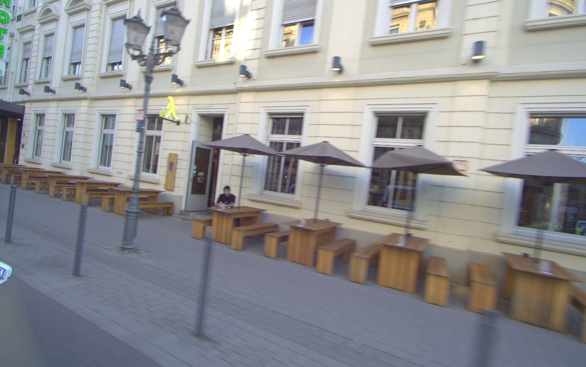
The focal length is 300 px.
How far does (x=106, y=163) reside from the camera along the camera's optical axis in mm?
12576

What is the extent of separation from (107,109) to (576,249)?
15.1 m

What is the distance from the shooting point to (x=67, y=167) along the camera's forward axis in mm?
13353

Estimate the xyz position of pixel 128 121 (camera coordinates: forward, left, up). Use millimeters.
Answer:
(11628, 6395, 2600)

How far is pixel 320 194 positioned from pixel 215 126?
16.9ft

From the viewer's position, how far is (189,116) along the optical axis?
10036 millimetres

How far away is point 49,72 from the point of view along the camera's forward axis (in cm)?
1529

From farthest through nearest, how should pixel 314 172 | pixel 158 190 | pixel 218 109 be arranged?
pixel 158 190 > pixel 218 109 > pixel 314 172

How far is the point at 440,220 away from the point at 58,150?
16.3 m

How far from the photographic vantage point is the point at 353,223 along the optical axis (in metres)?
7.05

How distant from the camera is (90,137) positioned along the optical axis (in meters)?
13.0

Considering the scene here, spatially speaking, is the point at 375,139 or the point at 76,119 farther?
the point at 76,119

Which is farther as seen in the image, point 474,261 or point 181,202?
point 181,202

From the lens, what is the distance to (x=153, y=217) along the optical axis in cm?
946

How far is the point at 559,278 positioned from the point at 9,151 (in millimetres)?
24485

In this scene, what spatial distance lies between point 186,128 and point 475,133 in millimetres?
8371

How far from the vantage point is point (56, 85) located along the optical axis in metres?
14.4

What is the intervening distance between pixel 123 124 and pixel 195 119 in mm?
3943

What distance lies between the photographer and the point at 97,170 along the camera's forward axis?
1240cm

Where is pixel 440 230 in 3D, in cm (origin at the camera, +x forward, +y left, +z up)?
(616, -300, -77)

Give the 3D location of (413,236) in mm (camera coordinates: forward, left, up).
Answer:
(6149, -2422, -877)

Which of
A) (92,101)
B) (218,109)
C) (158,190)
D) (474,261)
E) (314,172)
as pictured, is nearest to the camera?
(474,261)

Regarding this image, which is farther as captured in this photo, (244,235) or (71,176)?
(71,176)
